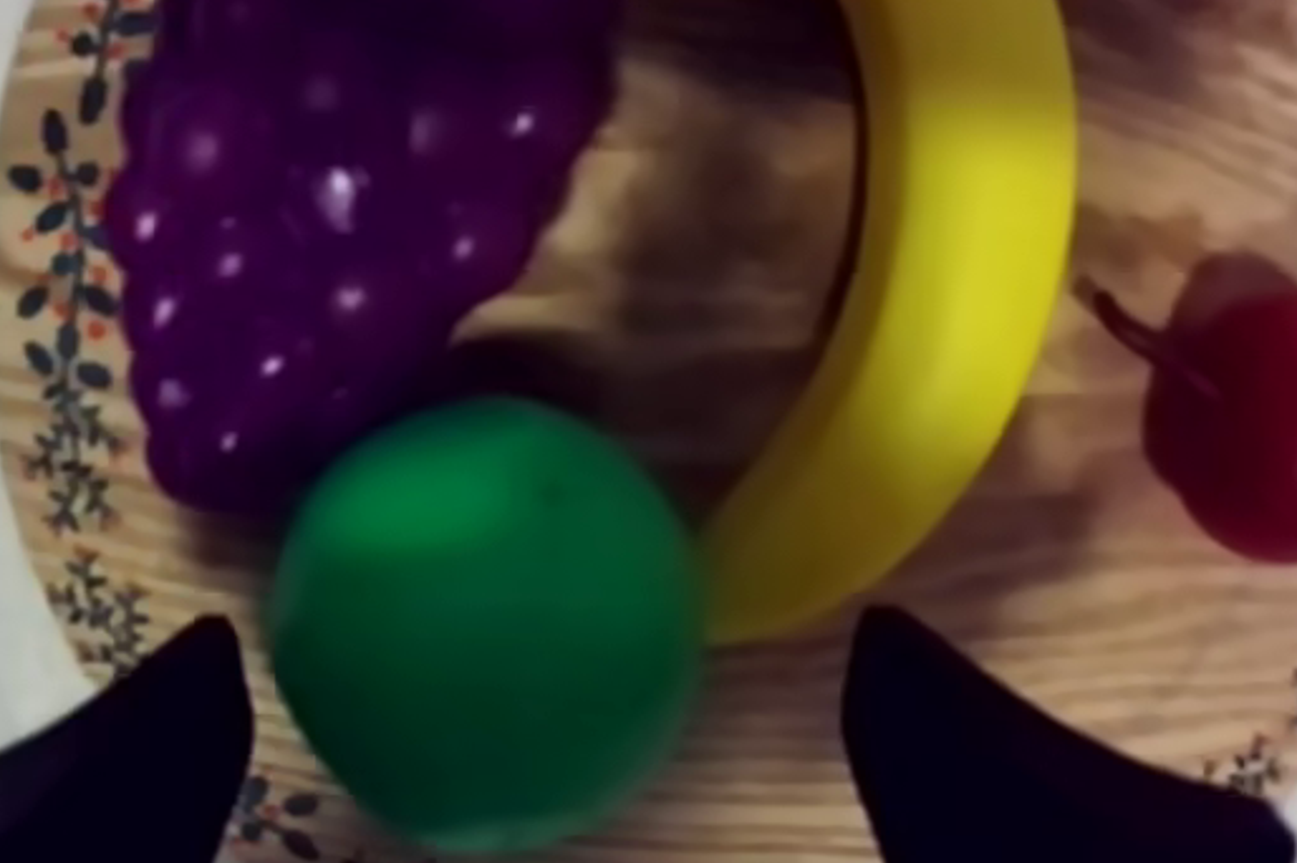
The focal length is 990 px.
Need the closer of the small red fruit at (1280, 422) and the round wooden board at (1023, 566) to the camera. The small red fruit
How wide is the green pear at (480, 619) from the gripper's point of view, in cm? 5.6 centimetres
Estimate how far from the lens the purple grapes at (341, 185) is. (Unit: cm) 11.4 centimetres
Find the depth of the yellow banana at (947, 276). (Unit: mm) 123 millimetres
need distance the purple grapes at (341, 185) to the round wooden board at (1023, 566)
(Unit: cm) 13.4 centimetres
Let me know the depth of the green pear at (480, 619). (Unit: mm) 112 millimetres
